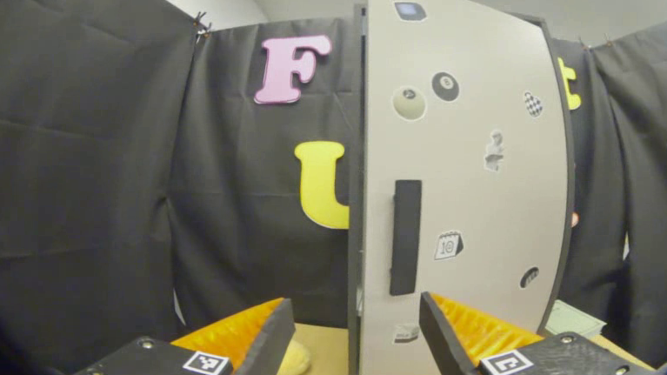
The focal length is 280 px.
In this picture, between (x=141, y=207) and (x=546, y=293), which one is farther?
(x=141, y=207)

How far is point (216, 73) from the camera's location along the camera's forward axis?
97.5 cm

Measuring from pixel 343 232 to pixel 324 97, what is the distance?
0.529 meters

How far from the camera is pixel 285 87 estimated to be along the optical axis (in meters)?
0.948

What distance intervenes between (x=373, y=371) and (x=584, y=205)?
0.984 metres

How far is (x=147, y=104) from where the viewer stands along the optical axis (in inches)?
33.63

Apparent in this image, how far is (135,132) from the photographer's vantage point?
81.5cm

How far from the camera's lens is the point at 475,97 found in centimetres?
35.2

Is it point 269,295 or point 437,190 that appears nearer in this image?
point 437,190

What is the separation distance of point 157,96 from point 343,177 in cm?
83.1

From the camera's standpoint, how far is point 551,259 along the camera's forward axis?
0.355 m

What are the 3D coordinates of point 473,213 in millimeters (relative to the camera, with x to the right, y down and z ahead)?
(200, 47, 363)

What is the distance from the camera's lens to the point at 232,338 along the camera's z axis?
0.105m

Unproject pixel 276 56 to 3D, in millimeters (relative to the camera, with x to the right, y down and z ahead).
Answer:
(-233, -566, 953)

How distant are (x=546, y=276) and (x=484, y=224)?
0.188 m

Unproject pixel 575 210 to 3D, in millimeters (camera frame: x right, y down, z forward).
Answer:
(908, 128, 758)

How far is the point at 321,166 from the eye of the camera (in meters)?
0.896

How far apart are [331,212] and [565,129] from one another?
695 millimetres

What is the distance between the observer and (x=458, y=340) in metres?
0.094

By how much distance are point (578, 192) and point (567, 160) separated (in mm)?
685

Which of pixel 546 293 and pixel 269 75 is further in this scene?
pixel 269 75
